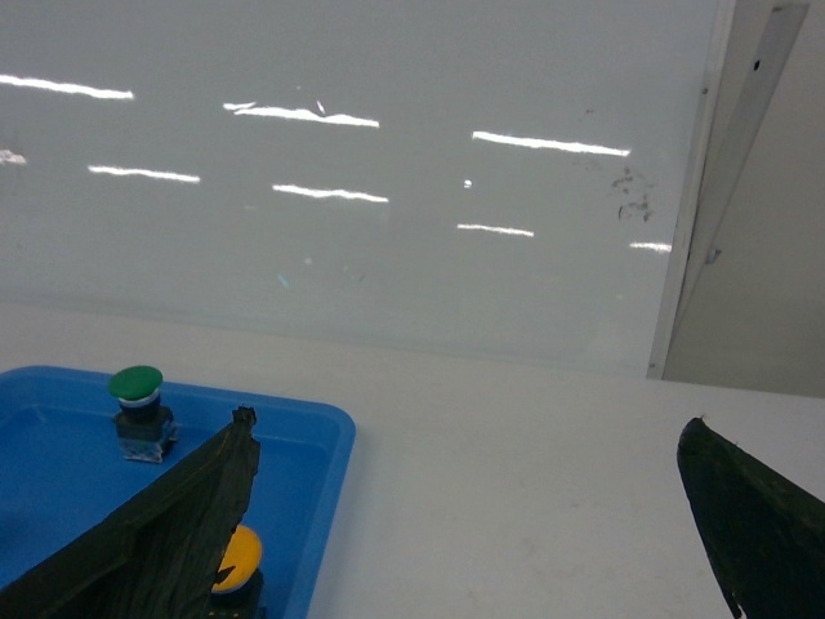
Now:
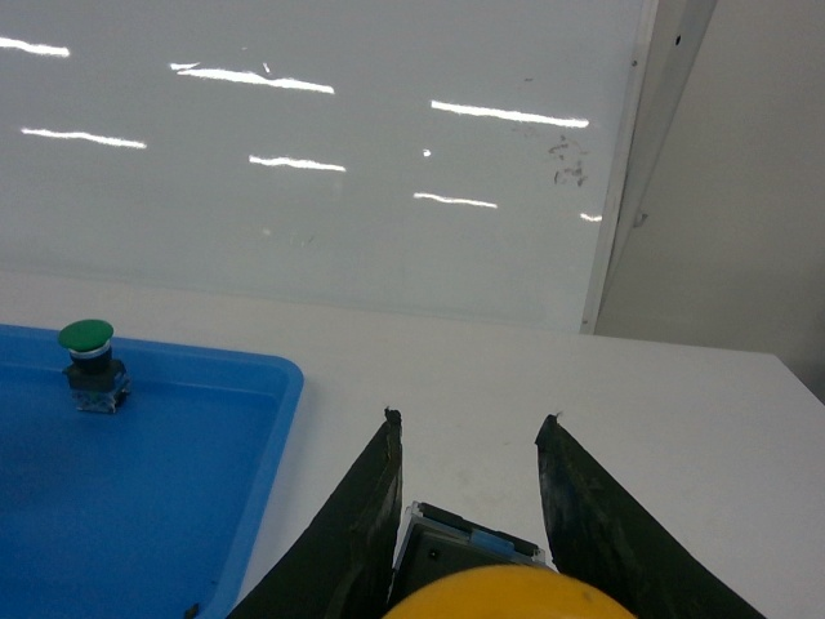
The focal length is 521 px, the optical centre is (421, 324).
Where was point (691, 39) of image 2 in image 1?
[772, 63]
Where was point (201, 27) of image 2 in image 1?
[257, 67]
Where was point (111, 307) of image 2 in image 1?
[158, 348]
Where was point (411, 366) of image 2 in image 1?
[467, 414]
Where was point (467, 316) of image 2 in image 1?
[523, 358]
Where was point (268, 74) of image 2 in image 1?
[321, 111]
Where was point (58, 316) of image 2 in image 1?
[107, 358]
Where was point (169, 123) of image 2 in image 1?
[223, 162]
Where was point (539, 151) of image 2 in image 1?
[602, 184]
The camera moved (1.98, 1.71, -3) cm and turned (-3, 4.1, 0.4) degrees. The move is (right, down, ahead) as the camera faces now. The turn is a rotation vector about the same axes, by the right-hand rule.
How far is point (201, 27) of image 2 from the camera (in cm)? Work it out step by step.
Match in image 1: (257, 67)
Lens distortion: small
Without the rotation = (257, 67) rotated by (3, -4.1, -0.4) degrees = (208, 26)
Disparity in x = 208 - 201 = 7 px, too small to triangulate
Depth by eye ≈ 55.8 cm
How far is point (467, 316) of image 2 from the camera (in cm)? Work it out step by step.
Match in image 1: (523, 358)
Lens distortion: small
Without the rotation = (523, 358) rotated by (3, -4.1, -0.4) degrees = (485, 330)
Disparity in x = 485 - 467 = 18 px
Pixels from centre = 485 - 421 = 64 px
Depth = (focal length · move right - pixels from centre · move ahead) / disparity = (521 · 1.98 - 64 · (-3)) / 18 = (1031.58 - (-192)) / 18 = 1223.58 / 18 = 68.0 cm
